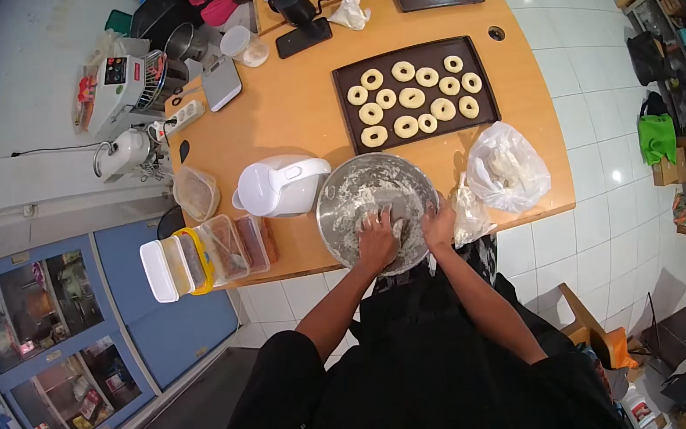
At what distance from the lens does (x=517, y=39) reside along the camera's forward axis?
0.487 m

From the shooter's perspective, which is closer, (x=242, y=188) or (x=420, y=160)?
(x=242, y=188)

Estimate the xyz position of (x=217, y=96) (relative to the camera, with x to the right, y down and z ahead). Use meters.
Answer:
(-0.393, -0.365, 0.719)

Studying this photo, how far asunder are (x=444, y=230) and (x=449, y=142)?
23.5cm

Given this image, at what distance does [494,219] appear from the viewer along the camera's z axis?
58.1cm

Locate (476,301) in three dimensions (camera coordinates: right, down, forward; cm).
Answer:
(21.6, 14.3, 38.7)

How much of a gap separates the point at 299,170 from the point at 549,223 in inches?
53.15

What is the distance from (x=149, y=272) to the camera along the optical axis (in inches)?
21.39

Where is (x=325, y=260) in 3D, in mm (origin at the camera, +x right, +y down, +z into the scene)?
(-49, 128, 745)

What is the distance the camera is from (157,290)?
0.541 m

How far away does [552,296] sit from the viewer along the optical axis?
1.163 metres

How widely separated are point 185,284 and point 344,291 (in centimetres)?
41.7

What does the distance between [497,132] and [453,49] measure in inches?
9.47

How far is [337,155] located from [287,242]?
0.914 feet

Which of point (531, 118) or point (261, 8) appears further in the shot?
point (261, 8)

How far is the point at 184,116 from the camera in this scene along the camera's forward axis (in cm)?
75.0

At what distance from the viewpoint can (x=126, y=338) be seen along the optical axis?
0.831 m

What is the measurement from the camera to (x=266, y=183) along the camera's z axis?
0.503 meters

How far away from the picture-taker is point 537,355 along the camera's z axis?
0.850 ft

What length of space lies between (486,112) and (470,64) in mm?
132
